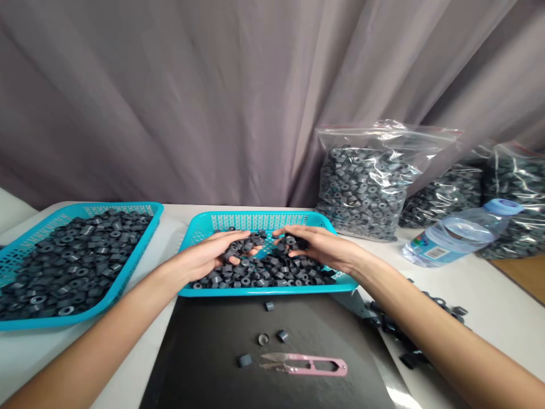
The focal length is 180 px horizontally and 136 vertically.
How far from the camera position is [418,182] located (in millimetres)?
466

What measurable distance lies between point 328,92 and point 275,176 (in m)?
0.208

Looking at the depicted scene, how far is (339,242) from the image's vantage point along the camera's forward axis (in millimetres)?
263

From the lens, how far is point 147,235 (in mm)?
309

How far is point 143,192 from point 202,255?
349 millimetres

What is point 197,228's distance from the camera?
0.354 m

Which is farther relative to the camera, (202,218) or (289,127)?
(202,218)

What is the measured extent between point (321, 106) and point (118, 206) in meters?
0.493

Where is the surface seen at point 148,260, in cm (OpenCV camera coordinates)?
(-23.5, 14.1, 32.4)

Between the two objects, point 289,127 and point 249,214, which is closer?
point 289,127

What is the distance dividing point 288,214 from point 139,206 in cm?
33.4

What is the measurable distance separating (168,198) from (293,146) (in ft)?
1.203

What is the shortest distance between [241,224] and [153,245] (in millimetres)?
190

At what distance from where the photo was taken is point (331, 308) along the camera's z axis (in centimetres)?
28.6

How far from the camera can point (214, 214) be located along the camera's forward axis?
375mm

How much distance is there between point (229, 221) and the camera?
15.45 inches

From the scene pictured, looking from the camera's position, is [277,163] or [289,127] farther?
[277,163]

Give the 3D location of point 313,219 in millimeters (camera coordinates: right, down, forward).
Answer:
(87, 43, 402)

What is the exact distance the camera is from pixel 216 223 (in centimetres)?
39.3

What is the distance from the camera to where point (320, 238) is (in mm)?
273

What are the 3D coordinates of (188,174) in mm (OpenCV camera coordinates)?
(-197, -94, 408)
